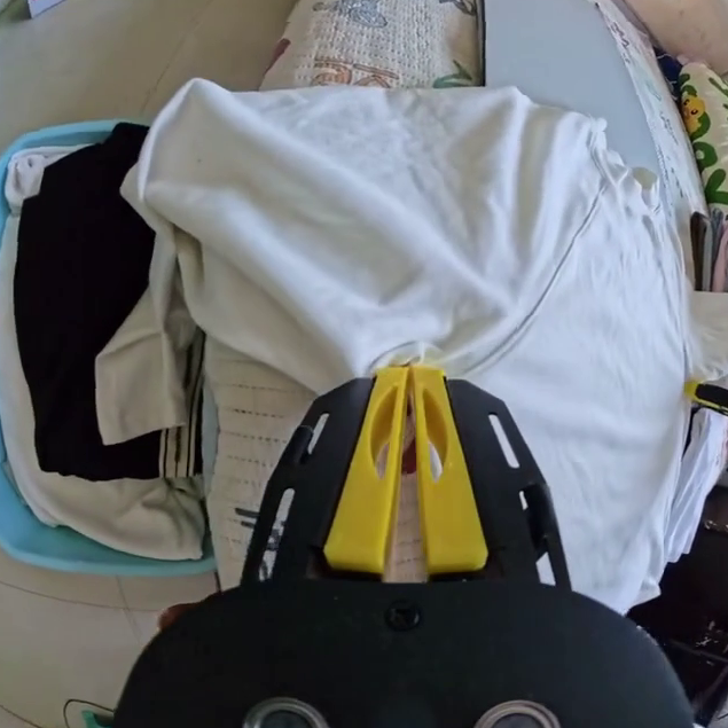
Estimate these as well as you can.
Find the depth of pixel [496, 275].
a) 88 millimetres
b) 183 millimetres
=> b)
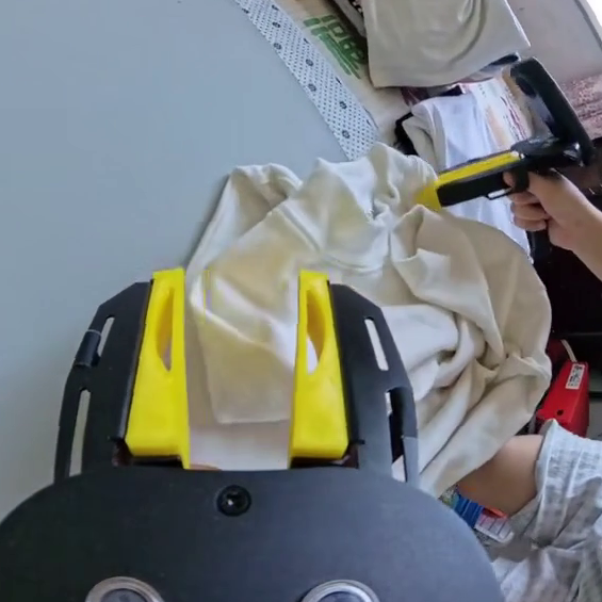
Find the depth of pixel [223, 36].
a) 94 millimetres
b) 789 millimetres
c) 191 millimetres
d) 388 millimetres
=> c)
